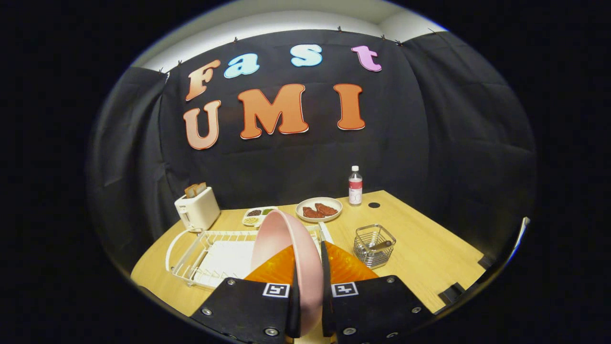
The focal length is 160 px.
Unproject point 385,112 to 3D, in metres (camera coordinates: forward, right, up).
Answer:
(0.736, 0.433, 0.429)

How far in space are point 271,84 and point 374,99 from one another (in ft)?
1.863

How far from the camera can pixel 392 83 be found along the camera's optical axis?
0.681 meters

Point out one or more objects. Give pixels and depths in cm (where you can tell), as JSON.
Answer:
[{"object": "plastic bottle", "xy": [355, 185], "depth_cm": 64.6}, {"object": "white dish rack", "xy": [200, 255], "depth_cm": 33.1}, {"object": "wooden table", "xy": [430, 248], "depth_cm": 29.5}, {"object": "pink plate", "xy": [272, 237]}, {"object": "white toaster", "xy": [196, 209], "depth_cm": 46.4}, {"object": "small wire basket", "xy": [374, 245]}]

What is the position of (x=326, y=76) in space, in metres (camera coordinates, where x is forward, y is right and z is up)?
(0.662, 0.089, 0.623)

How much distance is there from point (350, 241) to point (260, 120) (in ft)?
2.349

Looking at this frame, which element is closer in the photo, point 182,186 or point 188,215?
point 188,215

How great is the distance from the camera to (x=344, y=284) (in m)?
0.064

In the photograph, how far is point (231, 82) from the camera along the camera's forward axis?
621 millimetres

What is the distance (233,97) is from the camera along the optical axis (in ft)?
2.133

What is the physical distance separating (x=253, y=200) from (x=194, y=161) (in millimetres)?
452

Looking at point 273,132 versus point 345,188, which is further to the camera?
point 345,188

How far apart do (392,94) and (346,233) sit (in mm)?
895

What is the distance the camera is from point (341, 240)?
44.1 centimetres

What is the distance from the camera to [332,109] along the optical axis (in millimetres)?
717

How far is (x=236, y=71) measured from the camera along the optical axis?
0.605 meters

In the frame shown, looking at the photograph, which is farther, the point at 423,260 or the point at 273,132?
the point at 273,132

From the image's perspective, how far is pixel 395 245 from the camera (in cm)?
36.2
